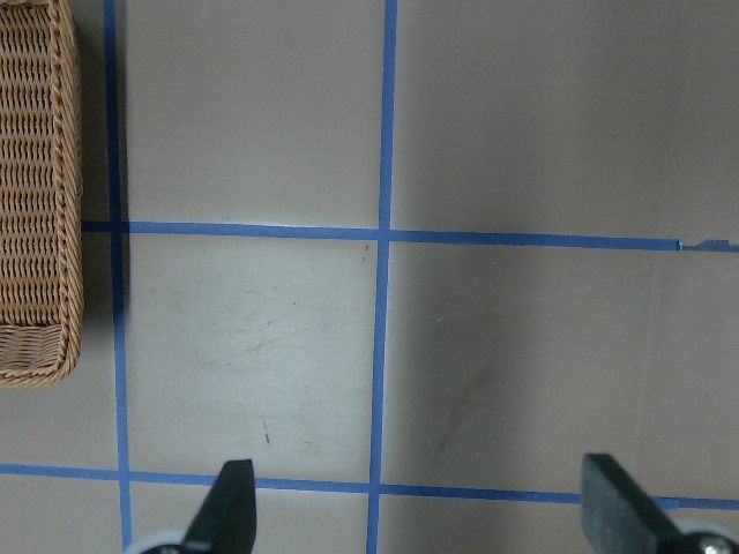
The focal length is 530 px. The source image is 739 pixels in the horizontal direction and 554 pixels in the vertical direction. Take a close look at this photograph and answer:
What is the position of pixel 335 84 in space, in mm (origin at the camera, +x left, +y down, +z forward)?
(33, -161, 450)

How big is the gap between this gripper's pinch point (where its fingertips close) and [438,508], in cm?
37.8

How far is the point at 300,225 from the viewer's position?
46.8 centimetres

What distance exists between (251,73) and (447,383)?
12.59 inches

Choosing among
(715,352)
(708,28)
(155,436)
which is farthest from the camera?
(155,436)

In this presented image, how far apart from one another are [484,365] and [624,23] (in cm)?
30.7

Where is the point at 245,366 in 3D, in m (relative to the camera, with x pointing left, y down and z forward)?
(0.118, 0.083, 0.488)

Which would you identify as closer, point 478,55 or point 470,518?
point 478,55

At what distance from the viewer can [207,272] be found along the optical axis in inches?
18.79

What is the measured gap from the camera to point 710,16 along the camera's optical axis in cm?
42.9

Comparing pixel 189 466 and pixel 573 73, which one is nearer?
pixel 573 73

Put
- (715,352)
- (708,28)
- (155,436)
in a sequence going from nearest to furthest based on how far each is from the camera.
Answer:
(708,28)
(715,352)
(155,436)

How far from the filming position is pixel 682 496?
0.488m

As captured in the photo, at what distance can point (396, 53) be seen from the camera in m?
0.444

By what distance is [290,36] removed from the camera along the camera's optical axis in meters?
0.446

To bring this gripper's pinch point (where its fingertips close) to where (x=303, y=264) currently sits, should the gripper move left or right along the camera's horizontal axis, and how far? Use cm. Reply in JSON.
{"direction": "left", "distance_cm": 7.5}

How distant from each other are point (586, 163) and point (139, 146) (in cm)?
38.3

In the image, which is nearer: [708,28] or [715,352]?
[708,28]

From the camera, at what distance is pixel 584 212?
45.6cm

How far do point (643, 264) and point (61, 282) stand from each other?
485 mm

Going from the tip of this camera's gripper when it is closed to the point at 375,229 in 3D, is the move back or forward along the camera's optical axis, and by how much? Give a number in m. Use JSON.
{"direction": "forward", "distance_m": 0.305}

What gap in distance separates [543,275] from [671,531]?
369mm

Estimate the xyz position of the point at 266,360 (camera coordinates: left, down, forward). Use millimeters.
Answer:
(99, 77, 487)

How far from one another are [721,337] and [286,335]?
383mm

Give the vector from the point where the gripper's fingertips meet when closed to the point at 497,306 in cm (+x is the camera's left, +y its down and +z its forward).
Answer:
(-9.6, -3.2, 31.0)

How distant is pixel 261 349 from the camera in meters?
0.485

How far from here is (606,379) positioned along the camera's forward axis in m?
0.475
